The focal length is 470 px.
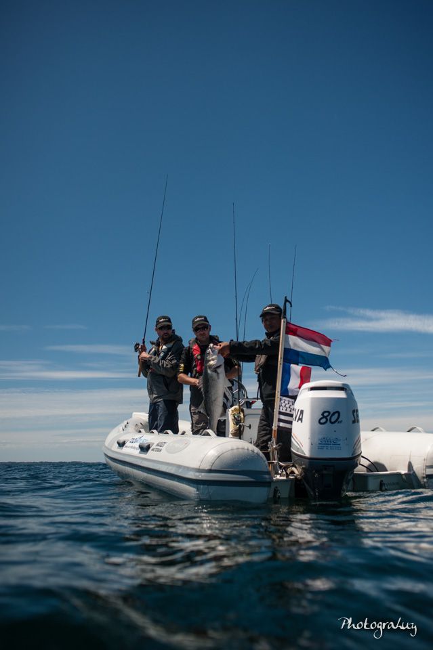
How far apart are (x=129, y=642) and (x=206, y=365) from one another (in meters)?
4.99

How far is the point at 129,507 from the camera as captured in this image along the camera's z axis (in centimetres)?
573

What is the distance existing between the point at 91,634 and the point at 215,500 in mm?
3350

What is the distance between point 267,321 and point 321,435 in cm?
209

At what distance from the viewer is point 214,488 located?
5285mm

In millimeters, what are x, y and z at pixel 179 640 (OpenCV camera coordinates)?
(-159, 1375, 2027)

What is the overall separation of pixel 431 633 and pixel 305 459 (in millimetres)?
3237

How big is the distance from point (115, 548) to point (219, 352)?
3640 mm

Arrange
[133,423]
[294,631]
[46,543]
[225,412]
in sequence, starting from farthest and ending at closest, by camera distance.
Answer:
[133,423] → [225,412] → [46,543] → [294,631]

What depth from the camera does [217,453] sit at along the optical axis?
212 inches

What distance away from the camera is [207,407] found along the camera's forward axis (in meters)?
7.08

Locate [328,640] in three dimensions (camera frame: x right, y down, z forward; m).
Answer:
(0.50, 1.41, 2.08)

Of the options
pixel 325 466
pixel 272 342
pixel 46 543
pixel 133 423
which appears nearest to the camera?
pixel 46 543

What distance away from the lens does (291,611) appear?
2.35 metres

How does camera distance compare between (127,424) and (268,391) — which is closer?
(268,391)

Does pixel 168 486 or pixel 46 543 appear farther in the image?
pixel 168 486

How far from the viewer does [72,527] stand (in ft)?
14.7

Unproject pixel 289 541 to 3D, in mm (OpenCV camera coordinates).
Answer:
(578, 1709, 3672)

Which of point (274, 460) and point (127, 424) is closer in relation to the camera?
point (274, 460)

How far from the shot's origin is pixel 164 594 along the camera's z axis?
252 cm

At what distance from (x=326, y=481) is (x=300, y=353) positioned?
179 centimetres

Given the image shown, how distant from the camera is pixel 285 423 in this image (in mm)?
6266

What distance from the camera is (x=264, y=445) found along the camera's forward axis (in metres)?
6.66
